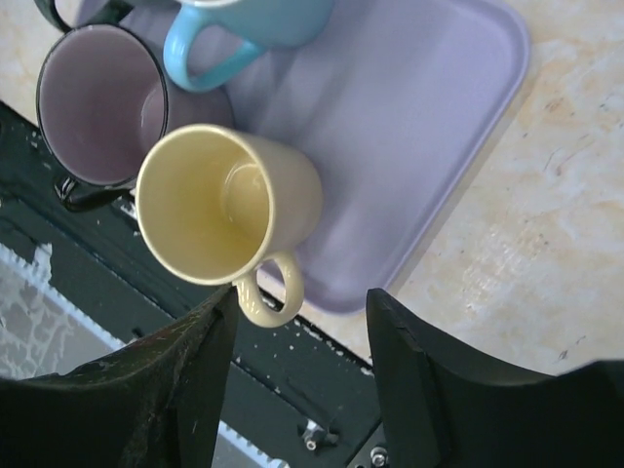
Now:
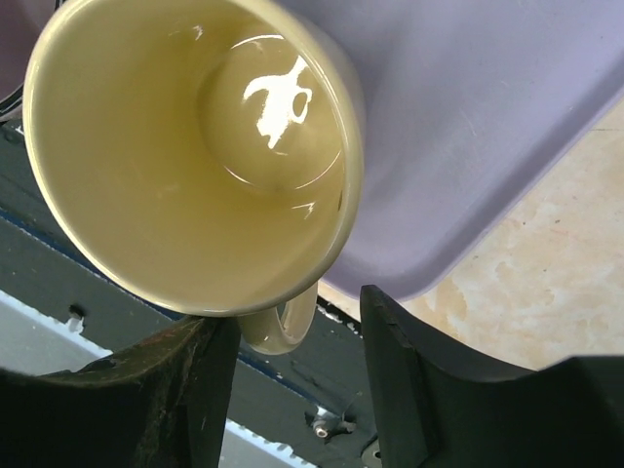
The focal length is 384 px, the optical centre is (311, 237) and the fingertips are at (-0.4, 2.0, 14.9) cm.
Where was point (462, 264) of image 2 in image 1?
[403, 288]
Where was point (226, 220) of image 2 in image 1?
[233, 244]
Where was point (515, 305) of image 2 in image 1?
[448, 321]
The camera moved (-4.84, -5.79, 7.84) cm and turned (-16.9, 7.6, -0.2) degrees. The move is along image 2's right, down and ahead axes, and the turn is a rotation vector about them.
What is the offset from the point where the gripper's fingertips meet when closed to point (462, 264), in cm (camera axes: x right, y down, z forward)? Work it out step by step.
Same point in image 1: (403, 288)
Lens distortion: small
Corrected for the turn = (403, 288) rotated by (16.9, -7.6, 0.2) degrees = (350, 174)
Parallax in x = 350 - 462 = -112 px
Pixels from centre = 350 - 311 = 39 px
Depth = (focal length * move right - pixels from centre * move ahead) / parallax = (384 * (-4.84) - 39 * 7.84) / (-112) = (-1858.56 - 305.76) / (-112) = -2164.32 / (-112) = 19.3 cm
Right of the camera = (x - centre x) * depth / focal length = (462 - 311) * 19.3 / 384 = 7.6 cm
Down from the camera = (y - centre y) * depth / focal length = (264 - 237) * 19.3 / 384 = 1.4 cm
Offset = (right, down, depth) - fingertips = (7.6, 1.4, 19.3) - (-0.4, 2.0, 14.9) = (8.0, -0.6, 4.4) cm
Between the fingers? no
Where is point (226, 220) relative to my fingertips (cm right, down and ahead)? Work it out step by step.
Same point in image 1: (233, 244)
Lens distortion: small
Corrected for the turn = (233, 244) rotated by (16.9, -7.6, 0.2) degrees = (174, 125)
Parallax in y = 125 - 220 = -95 px
Pixels from centre = 125 - 237 = -112 px
Depth = (focal length * move down - pixels from centre * move ahead) / parallax = (384 * (-5.79) - (-112) * 7.84) / (-95) = (-2223.36 - (-878.08)) / (-95) = -1345.28 / (-95) = 14.2 cm
Right of the camera = (x - centre x) * depth / focal length = (226 - 311) * 14.2 / 384 = -3.1 cm
Down from the camera = (y - centre y) * depth / focal length = (220 - 237) * 14.2 / 384 = -0.6 cm
Offset = (right, down, depth) - fingertips = (-3.1, -0.6, 14.2) - (-0.4, 2.0, 14.9) = (-2.7, -2.6, -0.7) cm
Between the fingers? no
